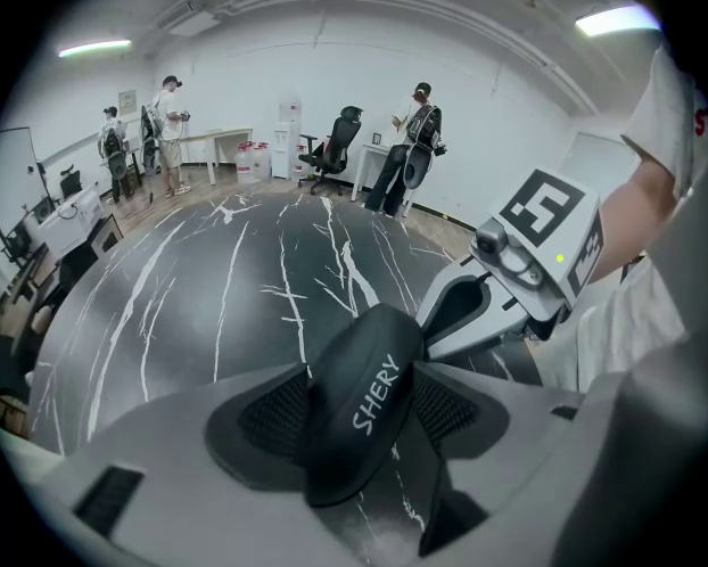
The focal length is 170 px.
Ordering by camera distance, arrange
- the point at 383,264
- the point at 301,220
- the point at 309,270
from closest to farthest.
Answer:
the point at 309,270 → the point at 383,264 → the point at 301,220

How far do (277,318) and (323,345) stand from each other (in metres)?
0.056

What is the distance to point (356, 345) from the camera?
4.02 inches

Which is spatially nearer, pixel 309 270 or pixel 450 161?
pixel 309 270

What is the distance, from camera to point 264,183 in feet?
7.017

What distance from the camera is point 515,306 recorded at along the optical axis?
0.101 meters

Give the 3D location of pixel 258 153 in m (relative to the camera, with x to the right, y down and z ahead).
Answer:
(-1.390, -1.892, 1.944)

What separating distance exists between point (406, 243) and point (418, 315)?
0.199m

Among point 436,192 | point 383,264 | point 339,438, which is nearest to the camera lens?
point 339,438

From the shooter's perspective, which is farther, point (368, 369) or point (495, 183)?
point (495, 183)

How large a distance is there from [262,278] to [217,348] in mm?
96

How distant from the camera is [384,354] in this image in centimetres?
9.8

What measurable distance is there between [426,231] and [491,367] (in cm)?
205.8

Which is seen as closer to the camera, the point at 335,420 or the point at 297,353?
the point at 335,420

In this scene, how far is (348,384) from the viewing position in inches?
3.40

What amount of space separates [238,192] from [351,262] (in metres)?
2.453

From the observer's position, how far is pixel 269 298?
0.180 metres

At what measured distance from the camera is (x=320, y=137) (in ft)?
6.883

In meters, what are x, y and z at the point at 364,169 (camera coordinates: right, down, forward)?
(0.152, -1.666, 2.208)

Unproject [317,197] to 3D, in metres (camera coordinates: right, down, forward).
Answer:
(-0.092, -0.213, 0.393)

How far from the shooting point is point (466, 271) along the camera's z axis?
0.149 metres

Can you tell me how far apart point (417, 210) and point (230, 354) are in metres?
2.836

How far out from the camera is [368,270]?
247 millimetres
